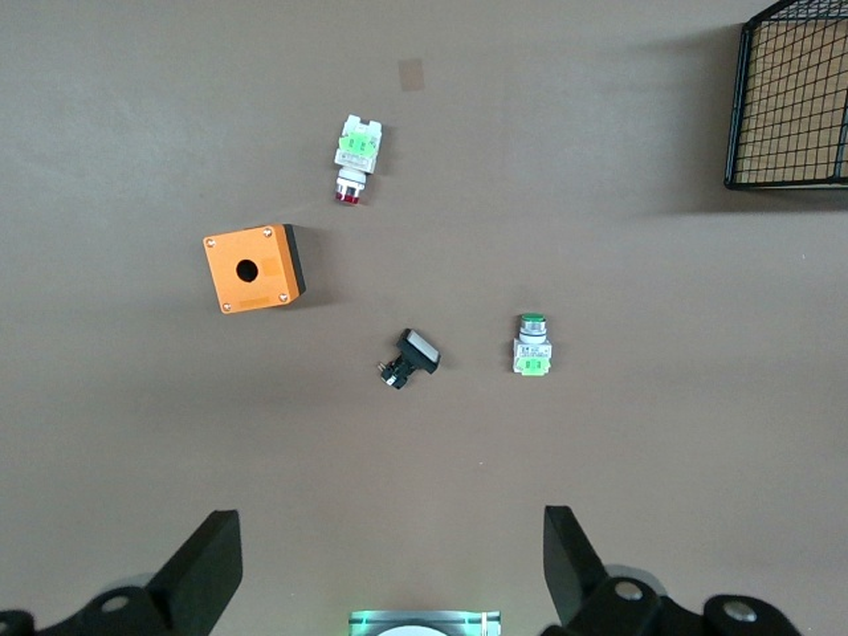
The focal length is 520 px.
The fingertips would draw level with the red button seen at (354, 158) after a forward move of 36.1 cm.
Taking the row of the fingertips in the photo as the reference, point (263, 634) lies below it.
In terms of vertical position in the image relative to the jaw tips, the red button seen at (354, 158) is further up.
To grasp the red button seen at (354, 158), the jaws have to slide left.
